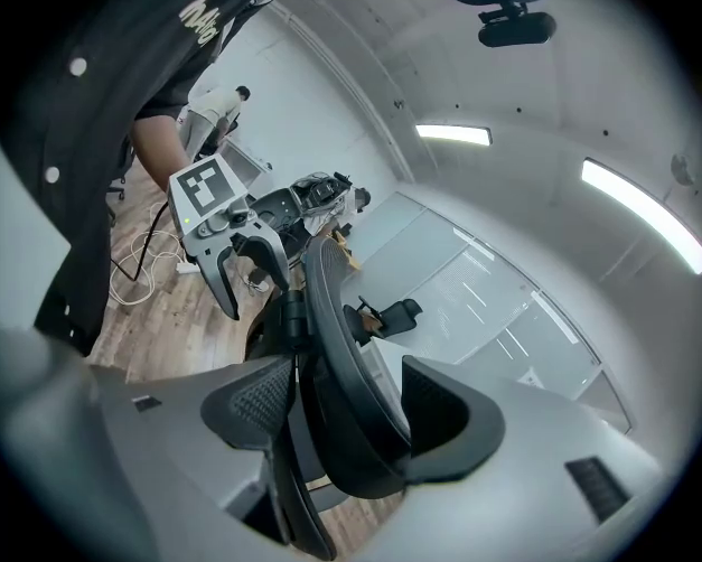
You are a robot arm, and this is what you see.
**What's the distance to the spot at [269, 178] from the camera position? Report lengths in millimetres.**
2374

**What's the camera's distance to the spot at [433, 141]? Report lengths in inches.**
91.7

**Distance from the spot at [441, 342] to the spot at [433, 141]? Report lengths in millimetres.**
3231

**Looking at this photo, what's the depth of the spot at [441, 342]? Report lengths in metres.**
1.684

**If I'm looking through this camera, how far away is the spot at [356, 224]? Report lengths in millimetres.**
3414

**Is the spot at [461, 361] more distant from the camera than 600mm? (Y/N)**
Y.

